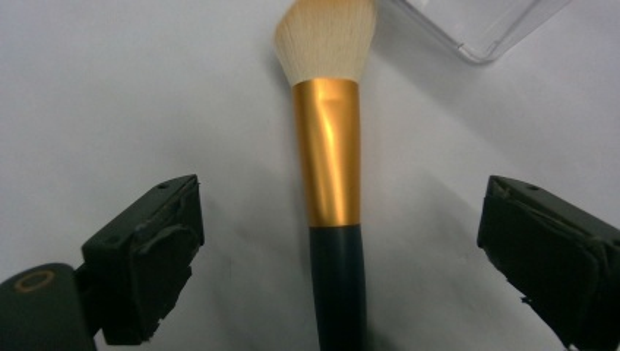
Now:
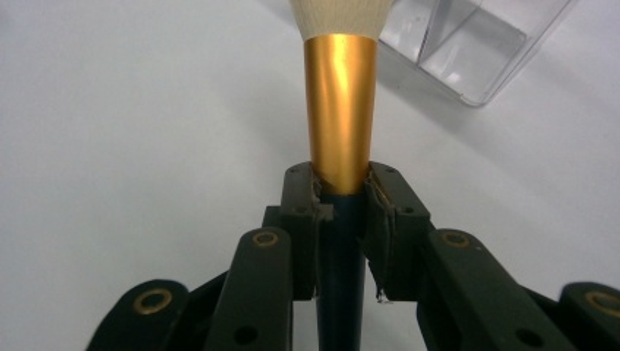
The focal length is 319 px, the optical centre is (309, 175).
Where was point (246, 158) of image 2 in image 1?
[143, 149]
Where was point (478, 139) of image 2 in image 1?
[482, 115]
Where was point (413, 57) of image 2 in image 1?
out of view
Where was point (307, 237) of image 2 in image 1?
on the gripper
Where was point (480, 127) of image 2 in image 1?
[485, 97]
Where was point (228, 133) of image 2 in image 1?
[113, 110]
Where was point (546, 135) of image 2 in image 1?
[573, 107]
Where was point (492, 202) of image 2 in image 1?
hidden
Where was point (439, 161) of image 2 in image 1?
[426, 149]
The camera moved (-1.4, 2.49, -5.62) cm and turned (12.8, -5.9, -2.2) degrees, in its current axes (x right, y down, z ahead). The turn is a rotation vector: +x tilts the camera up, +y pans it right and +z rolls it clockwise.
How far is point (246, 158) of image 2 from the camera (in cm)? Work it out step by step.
In image 1: (143, 149)
Lens distortion: small
Without the rotation = (143, 149) rotated by (-12.8, 5.9, 2.2) degrees = (182, 215)
Disparity in x = 182 − 246 = -64 px
Pixels from centre = 182 − 309 = -127 px
Depth = (focal length × move right − pixels from centre × move ahead) / disparity = (319 × (-1.4) − (-127) × (-5.62)) / (-64) = (-446.6 − 713.74) / (-64) = -1160.34 / (-64) = 18.1 cm
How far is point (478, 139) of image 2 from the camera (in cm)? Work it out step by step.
In image 1: (482, 115)
Lens distortion: small
Without the rotation = (482, 115) rotated by (-12.8, 5.9, 2.2) degrees = (525, 193)
Disparity in y = 193 − 139 = 54 px
Pixels from centre = 193 − 175 = 18 px
Depth = (focal length × move down − pixels from centre × move ahead) / disparity = (319 × 2.49 − 18 × (-5.62)) / 54 = (794.31 − (-101.16)) / 54 = 895.47 / 54 = 16.6 cm
